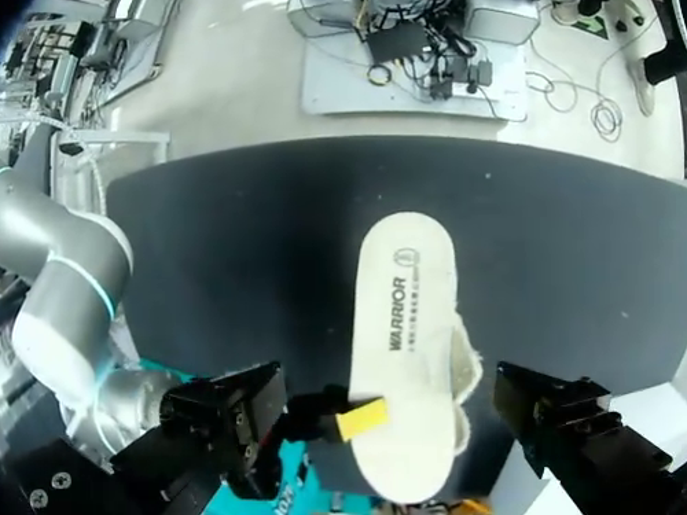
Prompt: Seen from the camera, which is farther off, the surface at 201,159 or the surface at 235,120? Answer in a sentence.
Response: The surface at 235,120 is the more distant one.

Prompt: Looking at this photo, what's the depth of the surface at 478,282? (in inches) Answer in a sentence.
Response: Its depth is about 12.5 inches.

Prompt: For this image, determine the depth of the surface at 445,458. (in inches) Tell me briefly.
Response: Close to 7.3 inches.

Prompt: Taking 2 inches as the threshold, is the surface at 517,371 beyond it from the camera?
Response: yes

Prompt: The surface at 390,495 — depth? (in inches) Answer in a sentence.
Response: That's 7.4 inches.

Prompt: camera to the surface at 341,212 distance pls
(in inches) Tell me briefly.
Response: Roughly 13.2 inches.

